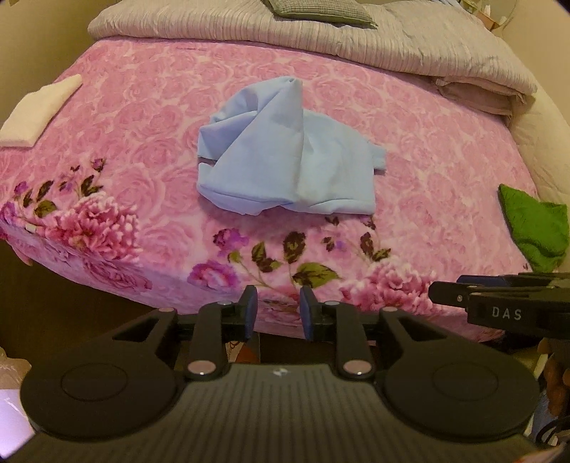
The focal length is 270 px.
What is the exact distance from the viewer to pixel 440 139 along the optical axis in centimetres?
68.9

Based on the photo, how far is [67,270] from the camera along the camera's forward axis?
57.5 centimetres

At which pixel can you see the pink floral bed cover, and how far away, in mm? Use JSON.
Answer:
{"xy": [427, 177], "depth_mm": 602}

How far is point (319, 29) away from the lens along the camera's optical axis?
0.73 metres

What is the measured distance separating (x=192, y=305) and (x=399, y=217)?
1.593 feet

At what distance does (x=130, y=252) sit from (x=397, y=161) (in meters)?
0.64

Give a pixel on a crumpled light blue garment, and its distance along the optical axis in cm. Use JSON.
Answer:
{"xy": [285, 152], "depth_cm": 42.6}

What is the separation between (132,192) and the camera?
498 millimetres

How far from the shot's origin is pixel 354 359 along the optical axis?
6.4cm

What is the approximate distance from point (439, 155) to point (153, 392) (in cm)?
83.0

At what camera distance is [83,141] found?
1.788 ft

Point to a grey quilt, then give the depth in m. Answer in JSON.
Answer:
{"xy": [320, 38], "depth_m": 0.744}

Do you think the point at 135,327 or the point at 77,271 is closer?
the point at 135,327

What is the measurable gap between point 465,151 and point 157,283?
95.2cm

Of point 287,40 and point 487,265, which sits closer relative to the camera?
point 487,265

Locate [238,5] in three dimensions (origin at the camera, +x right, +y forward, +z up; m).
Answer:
(-0.157, 0.762, 0.884)

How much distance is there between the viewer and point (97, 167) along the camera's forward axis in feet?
1.69

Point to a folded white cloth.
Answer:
(36, 110)

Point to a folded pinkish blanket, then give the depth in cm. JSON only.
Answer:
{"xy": [477, 95], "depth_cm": 75.6}

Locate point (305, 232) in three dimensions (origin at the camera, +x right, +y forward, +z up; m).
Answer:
(0.050, 0.492, -0.006)

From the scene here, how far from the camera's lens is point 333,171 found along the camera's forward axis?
0.51m

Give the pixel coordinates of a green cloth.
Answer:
(534,228)

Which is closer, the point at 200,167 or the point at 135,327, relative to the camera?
the point at 135,327
